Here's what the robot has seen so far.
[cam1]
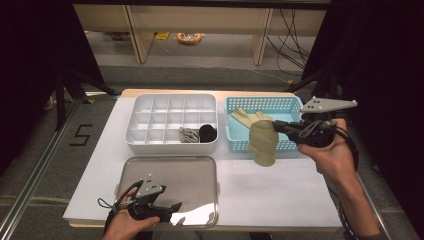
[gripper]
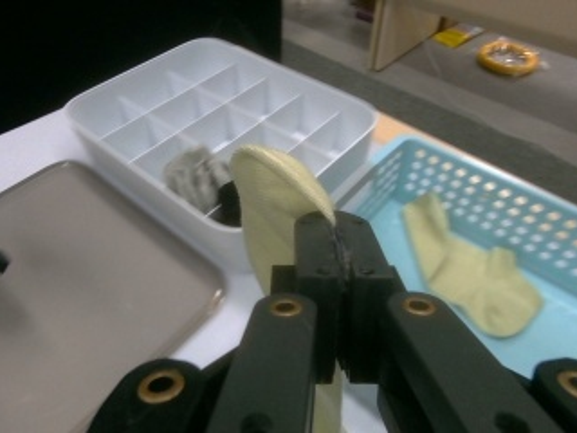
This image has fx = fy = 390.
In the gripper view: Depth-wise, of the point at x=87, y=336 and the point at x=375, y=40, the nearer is the point at x=87, y=336.
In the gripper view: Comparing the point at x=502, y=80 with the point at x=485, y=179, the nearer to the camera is the point at x=485, y=179.
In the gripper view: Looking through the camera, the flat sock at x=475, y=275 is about 38.6 cm away.
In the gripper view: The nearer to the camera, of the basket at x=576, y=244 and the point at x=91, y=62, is the basket at x=576, y=244.
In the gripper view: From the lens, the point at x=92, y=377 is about 33.3 cm away.
